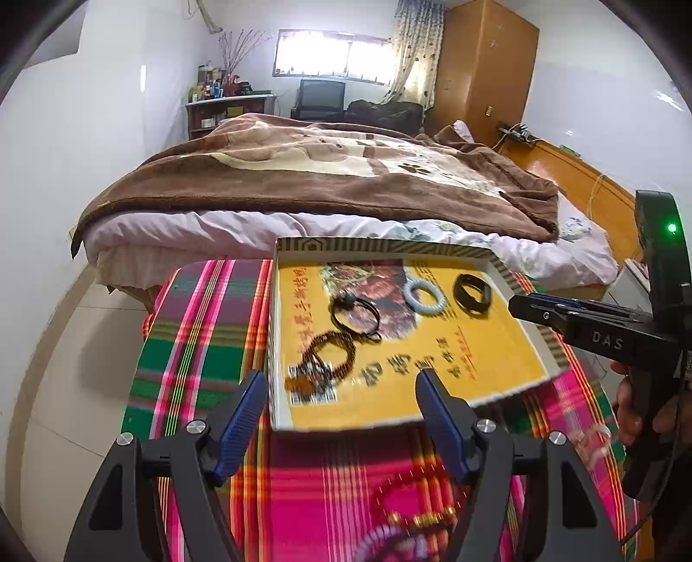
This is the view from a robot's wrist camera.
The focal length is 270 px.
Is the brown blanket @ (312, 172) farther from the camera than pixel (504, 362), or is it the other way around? the brown blanket @ (312, 172)
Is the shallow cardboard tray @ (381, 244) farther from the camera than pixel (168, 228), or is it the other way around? pixel (168, 228)
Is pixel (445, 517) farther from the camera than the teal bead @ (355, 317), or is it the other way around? the teal bead @ (355, 317)
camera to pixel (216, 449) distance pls 6.9 centimetres
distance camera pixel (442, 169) 104.2 centimetres
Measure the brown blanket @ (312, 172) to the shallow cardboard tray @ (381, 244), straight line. 49.5 centimetres
